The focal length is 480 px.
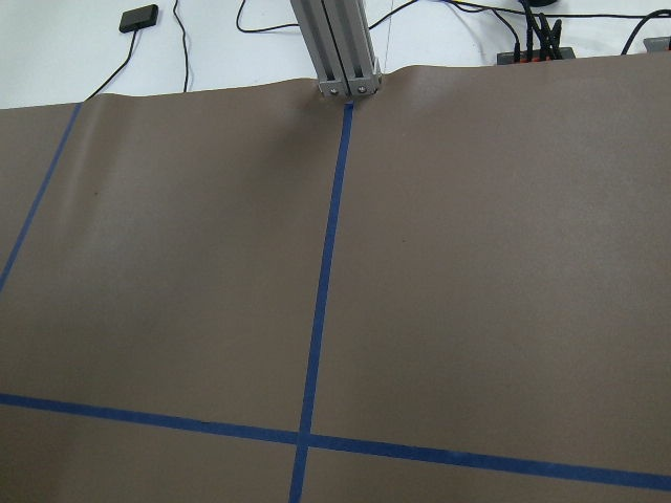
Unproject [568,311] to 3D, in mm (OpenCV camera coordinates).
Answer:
(192, 51, 397)

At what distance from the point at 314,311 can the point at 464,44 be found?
46.9cm

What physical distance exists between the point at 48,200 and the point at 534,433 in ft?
1.976

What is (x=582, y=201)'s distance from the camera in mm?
435

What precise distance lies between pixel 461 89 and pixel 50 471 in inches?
21.99

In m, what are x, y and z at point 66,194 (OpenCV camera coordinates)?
(-0.338, -0.070, 0.606)

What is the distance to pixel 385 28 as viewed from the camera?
0.744 m

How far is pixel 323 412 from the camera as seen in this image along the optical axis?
41.2 centimetres

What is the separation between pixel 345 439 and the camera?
398 millimetres

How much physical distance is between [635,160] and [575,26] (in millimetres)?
310

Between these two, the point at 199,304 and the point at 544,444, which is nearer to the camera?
the point at 544,444

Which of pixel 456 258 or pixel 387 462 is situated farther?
pixel 456 258

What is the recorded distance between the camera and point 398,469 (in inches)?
14.89

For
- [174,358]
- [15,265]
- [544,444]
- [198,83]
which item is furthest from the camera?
[198,83]

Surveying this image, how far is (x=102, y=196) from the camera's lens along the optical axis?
58.9 cm

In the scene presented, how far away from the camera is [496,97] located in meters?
0.506

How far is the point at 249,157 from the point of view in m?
0.556

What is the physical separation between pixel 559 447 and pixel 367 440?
0.474ft

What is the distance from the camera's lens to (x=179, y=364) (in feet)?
1.525

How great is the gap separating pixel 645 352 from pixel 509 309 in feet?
0.339

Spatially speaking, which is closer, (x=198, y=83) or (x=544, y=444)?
(x=544, y=444)

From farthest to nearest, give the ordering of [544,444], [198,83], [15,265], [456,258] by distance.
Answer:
[198,83], [15,265], [456,258], [544,444]

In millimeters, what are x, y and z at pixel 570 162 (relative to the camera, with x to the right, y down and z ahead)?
(221, -82, 454)
